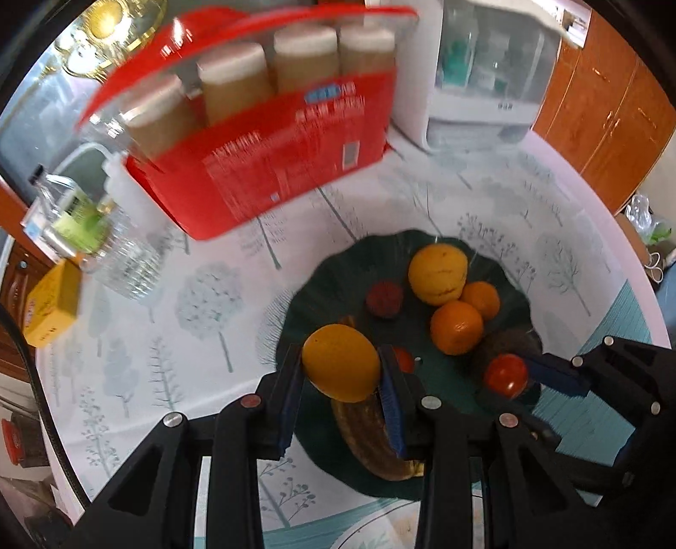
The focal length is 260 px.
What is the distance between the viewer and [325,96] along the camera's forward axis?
0.639 ft

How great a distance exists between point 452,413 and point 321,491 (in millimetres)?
178

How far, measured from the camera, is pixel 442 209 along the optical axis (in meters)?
0.29

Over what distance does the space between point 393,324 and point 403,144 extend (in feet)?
0.91

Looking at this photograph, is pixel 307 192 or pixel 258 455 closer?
pixel 258 455

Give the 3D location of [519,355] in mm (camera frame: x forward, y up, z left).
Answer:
(123, -47, -108)

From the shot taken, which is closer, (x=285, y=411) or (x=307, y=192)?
(x=285, y=411)

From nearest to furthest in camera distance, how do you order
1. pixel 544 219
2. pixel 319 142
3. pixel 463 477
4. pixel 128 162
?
pixel 463 477 → pixel 128 162 → pixel 319 142 → pixel 544 219

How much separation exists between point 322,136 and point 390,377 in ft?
0.77

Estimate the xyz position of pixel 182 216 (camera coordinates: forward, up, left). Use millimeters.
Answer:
(232, 62, 160)

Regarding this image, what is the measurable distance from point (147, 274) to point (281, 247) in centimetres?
17.7

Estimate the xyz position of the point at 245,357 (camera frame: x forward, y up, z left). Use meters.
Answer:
(0.223, -0.076, 0.086)

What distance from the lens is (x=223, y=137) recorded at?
6.98 inches

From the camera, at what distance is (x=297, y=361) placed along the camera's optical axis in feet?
0.33

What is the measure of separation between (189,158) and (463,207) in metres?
0.30

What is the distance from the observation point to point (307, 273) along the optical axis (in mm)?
260

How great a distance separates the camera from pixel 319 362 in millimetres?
99

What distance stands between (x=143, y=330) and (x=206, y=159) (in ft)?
0.67

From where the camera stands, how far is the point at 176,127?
0.15 meters

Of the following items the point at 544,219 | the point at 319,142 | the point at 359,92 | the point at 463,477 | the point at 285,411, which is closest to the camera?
the point at 463,477

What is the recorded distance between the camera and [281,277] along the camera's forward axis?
0.26 metres

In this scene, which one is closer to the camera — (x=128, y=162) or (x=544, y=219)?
(x=128, y=162)

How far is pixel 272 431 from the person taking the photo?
0.216ft
